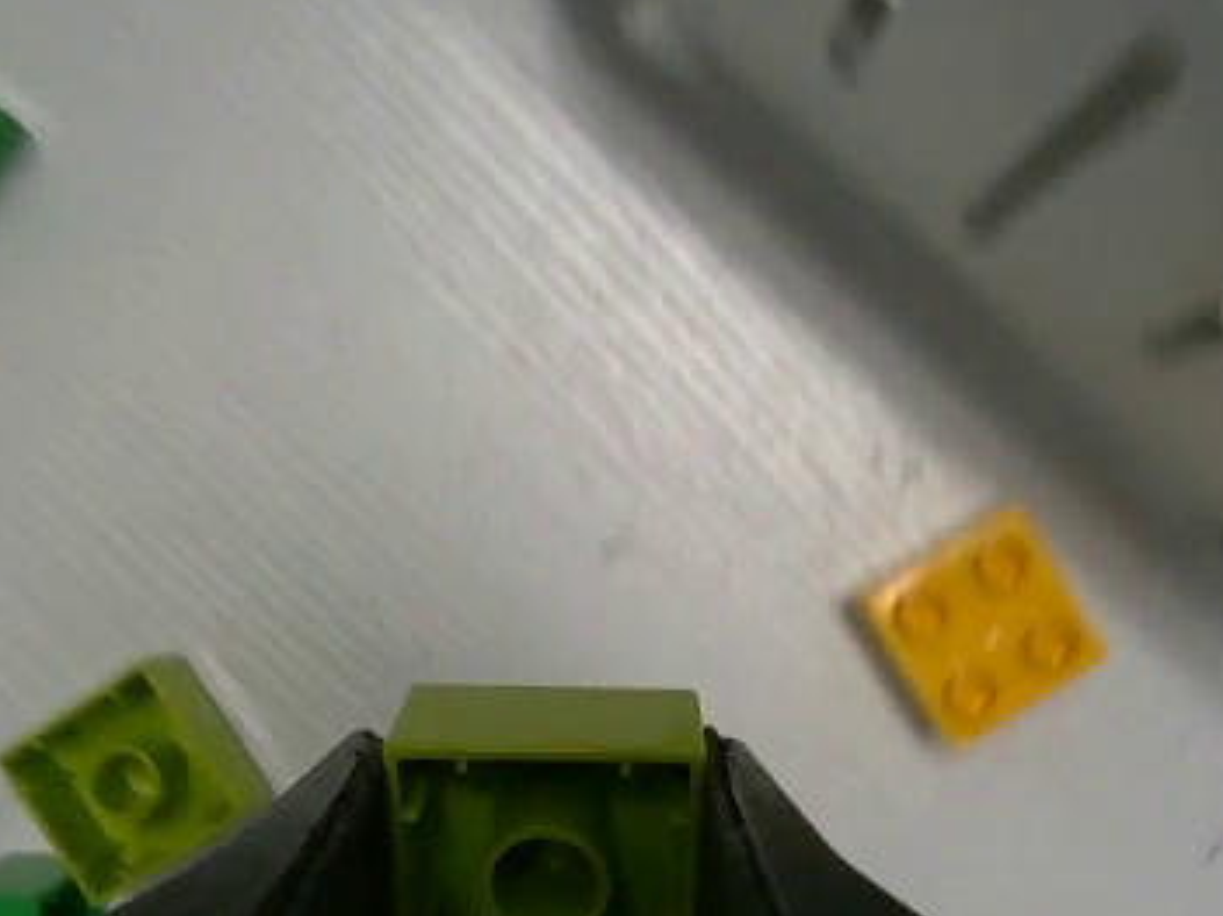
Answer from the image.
A gripper closing on the yellow square brick near (x=980, y=628) needs an opening of about 3.2 cm.
From the small lime plastic brick near (x=137, y=778) to the green lego near (x=541, y=802) it is 13.0 cm.
Comparing the green lego near (x=541, y=802) and the small lime plastic brick near (x=137, y=778), the smaller distance from the camera belongs to the green lego.
